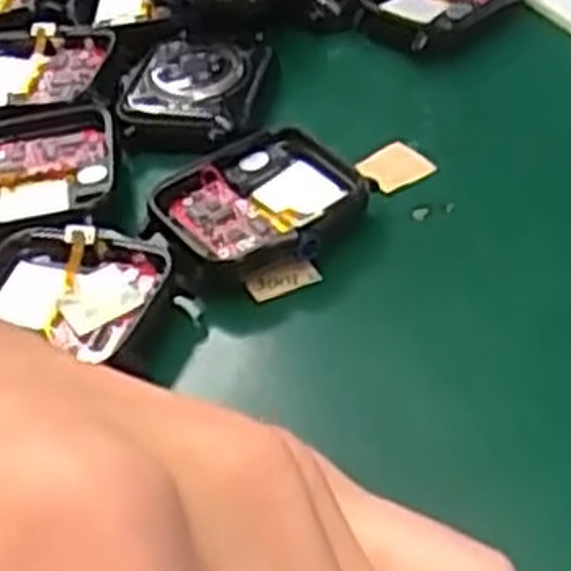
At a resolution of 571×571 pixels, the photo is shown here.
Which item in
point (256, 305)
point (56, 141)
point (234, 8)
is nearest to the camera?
point (256, 305)

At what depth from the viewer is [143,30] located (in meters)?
0.30

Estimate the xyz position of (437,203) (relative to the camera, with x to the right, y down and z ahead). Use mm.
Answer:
(35, -19, 244)

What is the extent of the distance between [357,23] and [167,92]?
6.0 centimetres

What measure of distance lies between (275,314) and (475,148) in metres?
0.07

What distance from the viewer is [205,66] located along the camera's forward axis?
0.28 m

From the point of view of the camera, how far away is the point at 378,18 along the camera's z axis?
0.30 metres

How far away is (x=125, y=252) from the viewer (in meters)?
0.23

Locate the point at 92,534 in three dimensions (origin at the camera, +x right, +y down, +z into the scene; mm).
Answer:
(-18, 23, 102)

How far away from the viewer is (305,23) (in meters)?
0.30

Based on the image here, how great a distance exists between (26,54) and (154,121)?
5.4cm

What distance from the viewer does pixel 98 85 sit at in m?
0.28

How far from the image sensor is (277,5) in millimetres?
296

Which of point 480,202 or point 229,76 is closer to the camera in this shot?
point 480,202

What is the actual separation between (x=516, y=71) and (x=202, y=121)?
83 mm

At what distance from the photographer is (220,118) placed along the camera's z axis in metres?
0.27

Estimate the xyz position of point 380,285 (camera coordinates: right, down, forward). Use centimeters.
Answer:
(2.1, 0.0, 23.5)

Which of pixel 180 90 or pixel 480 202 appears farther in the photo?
pixel 180 90

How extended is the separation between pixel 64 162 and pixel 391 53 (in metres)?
0.10

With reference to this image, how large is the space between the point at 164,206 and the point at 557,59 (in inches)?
4.51

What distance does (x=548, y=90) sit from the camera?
0.27 metres

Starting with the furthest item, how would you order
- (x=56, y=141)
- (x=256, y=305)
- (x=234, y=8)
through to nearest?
1. (x=234, y=8)
2. (x=56, y=141)
3. (x=256, y=305)

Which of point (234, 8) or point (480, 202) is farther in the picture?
point (234, 8)
